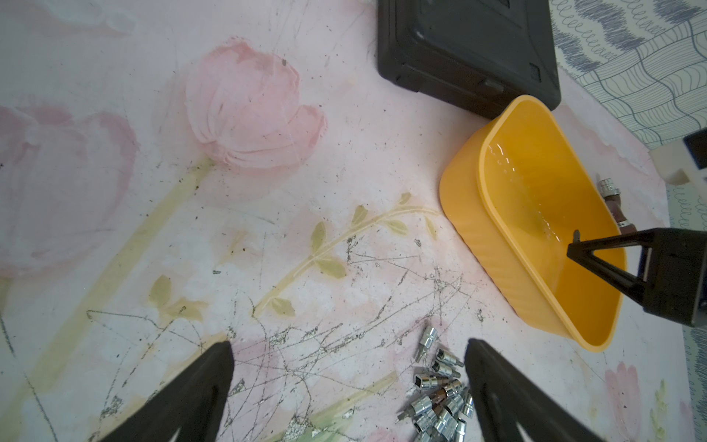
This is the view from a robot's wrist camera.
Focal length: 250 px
Looking down the gripper's axis, the fingertips are behind the black tool case at pixel (470, 52) by 22 centimeters.
Laterally, the black tool case at pixel (470, 52) lies away from the gripper tips by 12 centimeters to the right.
To line the gripper up with the black tool case at pixel (470, 52) in its own frame, it must move 11 centimeters up.
